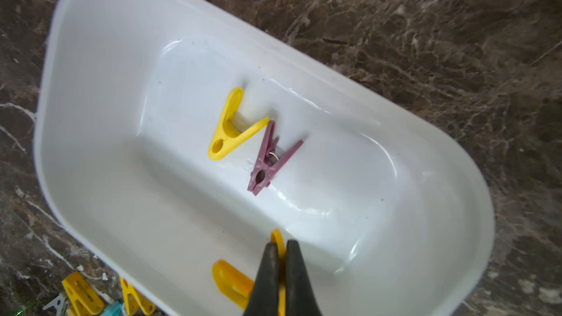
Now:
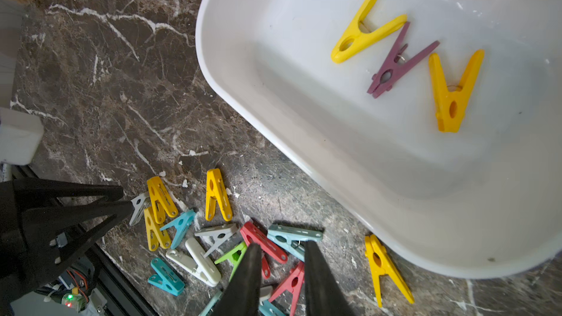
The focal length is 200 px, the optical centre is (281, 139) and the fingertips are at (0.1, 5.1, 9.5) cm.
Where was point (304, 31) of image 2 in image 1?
[183, 124]
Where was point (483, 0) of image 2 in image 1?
[327, 104]
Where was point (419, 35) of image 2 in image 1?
[287, 129]
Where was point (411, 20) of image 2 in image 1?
[276, 114]
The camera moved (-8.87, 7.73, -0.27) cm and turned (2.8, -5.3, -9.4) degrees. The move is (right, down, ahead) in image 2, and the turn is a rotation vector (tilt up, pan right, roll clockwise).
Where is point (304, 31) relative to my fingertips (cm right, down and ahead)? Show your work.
Match in image 1: (183, 124)
Lens distortion: small
Corrected for the turn = (183, 124) rotated by (-2.8, 5.3, 9.4) degrees = (208, 121)
Disparity in x = 208 - 304 = -96 px
Pixels from centre = 208 - 281 = -73 px
Depth = (focal length * move right - pixels from centre * move ahead) / disparity = (200 * (-8.87) - (-73) * (-0.27)) / (-96) = (-1774 - 19.71) / (-96) = -1793.71 / (-96) = 18.7 cm
Right of the camera ~ 2.1 cm
Down from the camera ~ -9.5 cm
From the fingertips = (right, down, depth) - fingertips = (2.1, -9.5, 18.7) - (0.1, 5.1, 9.5) = (2.0, -14.6, 9.2) cm
Is that point where the fingertips would close? no
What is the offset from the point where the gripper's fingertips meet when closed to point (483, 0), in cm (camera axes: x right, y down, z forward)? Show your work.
Match in image 1: (327, 104)
Lens distortion: small
Corrected for the turn = (327, 104) rotated by (-2.8, 5.3, 9.4) degrees = (351, 123)
Disparity in x = 351 - 483 = -132 px
Pixels from centre = 351 - 281 = 70 px
Depth = (focal length * move right - pixels from centre * move ahead) / disparity = (200 * (-8.87) - 70 * (-0.27)) / (-132) = (-1774 - (-18.9)) / (-132) = -1755.1 / (-132) = 13.3 cm
Right of the camera ~ 13.5 cm
Down from the camera ~ -8.7 cm
From the fingertips = (right, down, depth) - fingertips = (13.5, -8.7, 13.3) - (0.1, 5.1, 9.5) = (13.4, -13.8, 3.8) cm
Is that point where the fingertips would close? no
